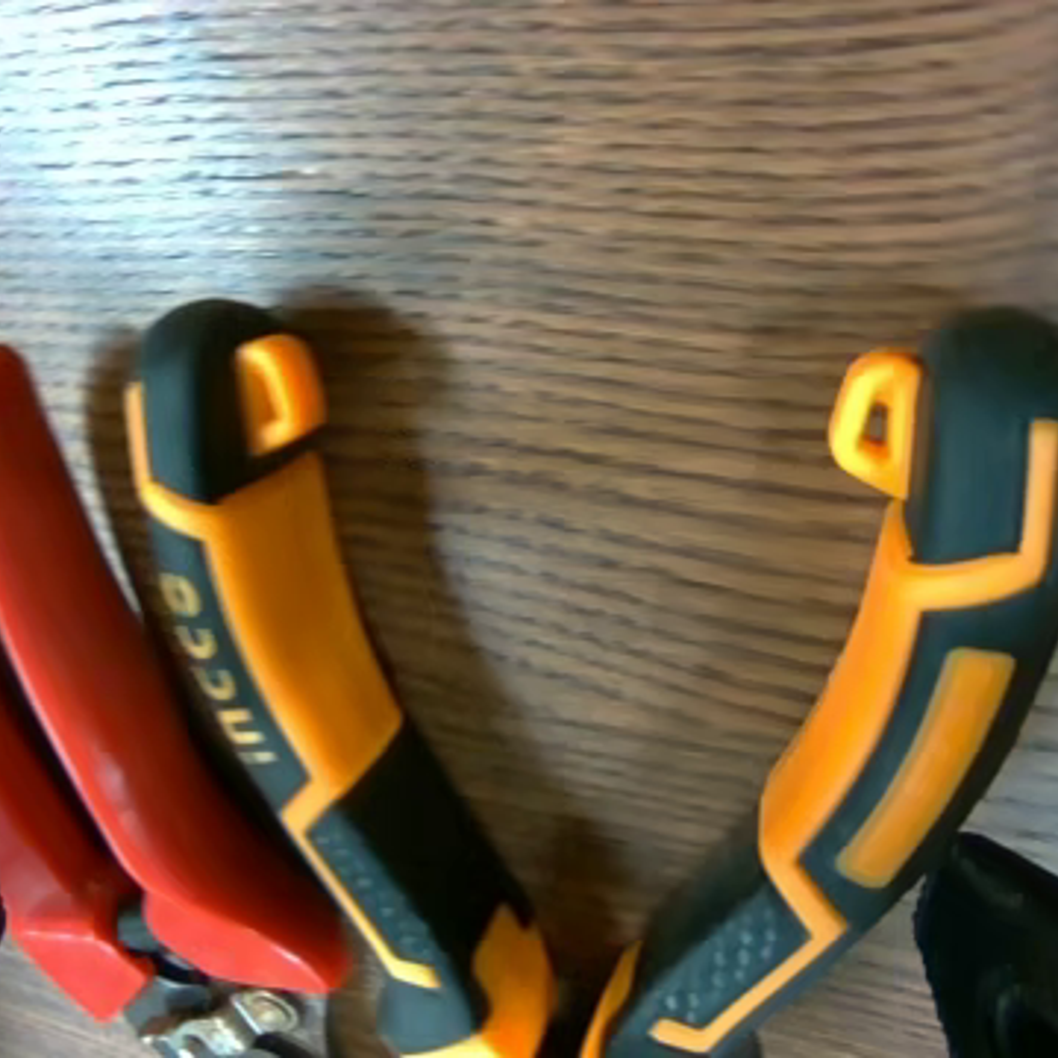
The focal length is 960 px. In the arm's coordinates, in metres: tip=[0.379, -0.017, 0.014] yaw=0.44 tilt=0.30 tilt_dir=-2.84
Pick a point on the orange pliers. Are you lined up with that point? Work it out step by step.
Orange pliers: at (324, 733)
Going straight down, the gripper lands at: (522, 734)
Error right in the image ≈ -0.016 m
Error up in the image ≈ 0.010 m
Image right, in the arm's axes = (cos(yaw), sin(yaw)) = (cos(0.44), sin(0.44)) = (0.905, 0.426)
Image up, in the arm's axes = (-sin(yaw), cos(yaw)) = (-0.426, 0.905)
Move = error right × image right + error up × image up = -0.016 × (0.905, 0.426) + 0.010 × (-0.426, 0.905) = (-0.019, 0.002) m
Goal = tip + move = (0.379, -0.017) + (-0.019, 0.002) = (0.360, -0.015) m
Length of the move = √((-0.019)² + 0.002²) = 0.019 m
Lined up (within 0.02 m)? 0.019 < 0.02, so yes
